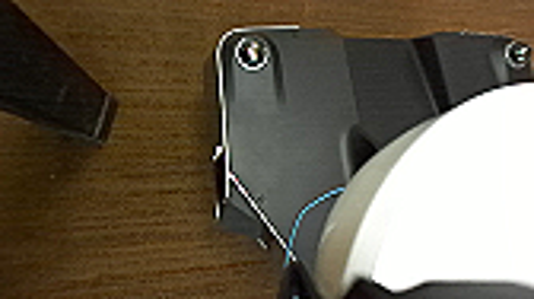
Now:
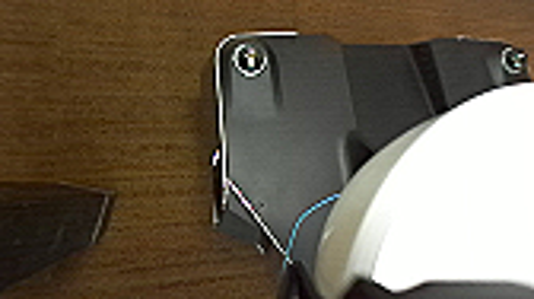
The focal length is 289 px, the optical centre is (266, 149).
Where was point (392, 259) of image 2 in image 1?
moved
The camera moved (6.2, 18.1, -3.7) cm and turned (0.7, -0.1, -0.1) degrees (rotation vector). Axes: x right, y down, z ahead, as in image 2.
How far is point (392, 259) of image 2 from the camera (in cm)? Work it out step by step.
Match in image 1: it moved, so can't triangulate
Estimated depth ≈ 13.4 cm
